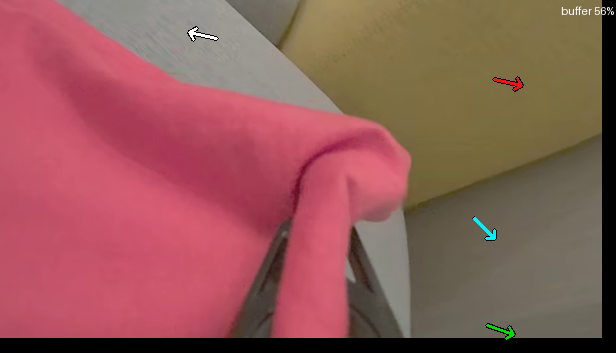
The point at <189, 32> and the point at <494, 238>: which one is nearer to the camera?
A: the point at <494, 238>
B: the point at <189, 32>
B
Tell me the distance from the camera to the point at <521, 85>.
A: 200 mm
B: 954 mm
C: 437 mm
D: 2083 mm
C
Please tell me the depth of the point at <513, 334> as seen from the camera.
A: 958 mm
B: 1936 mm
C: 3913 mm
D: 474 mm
D
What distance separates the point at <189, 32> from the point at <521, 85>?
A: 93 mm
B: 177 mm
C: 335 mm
C
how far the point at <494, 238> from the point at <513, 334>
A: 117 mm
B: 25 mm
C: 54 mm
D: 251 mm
A
